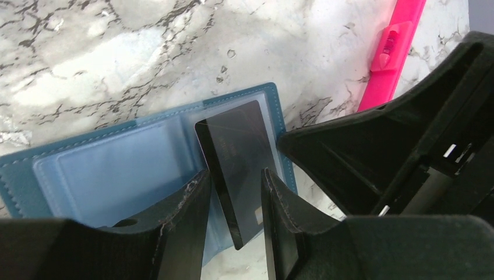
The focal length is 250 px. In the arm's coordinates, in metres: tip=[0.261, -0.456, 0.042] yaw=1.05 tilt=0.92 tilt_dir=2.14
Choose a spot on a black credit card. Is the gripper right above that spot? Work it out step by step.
Black credit card: pixel (232, 134)
Spot straight below the gripper: (225, 170)
Offset right in the image ≈ 0.006 m
Offset up in the image ≈ 0.023 m
Image right, in the arm's axes = (cos(yaw), sin(yaw)) = (cos(1.05), sin(1.05)) = (0.498, 0.867)
Image up, in the arm's axes = (-sin(yaw), cos(yaw)) = (-0.867, 0.498)
Move = offset right × image right + offset up × image up = 0.006 × (0.498, 0.867) + 0.023 × (-0.867, 0.498) = (-0.017, 0.017) m
Goal = tip + move = (0.261, -0.456) + (-0.017, 0.017) = (0.244, -0.439) m
Length of the move = √((-0.017)² + 0.017²) = 0.024 m
Lined up (within 0.02 m)? 0.024 ≥ 0.02, so no
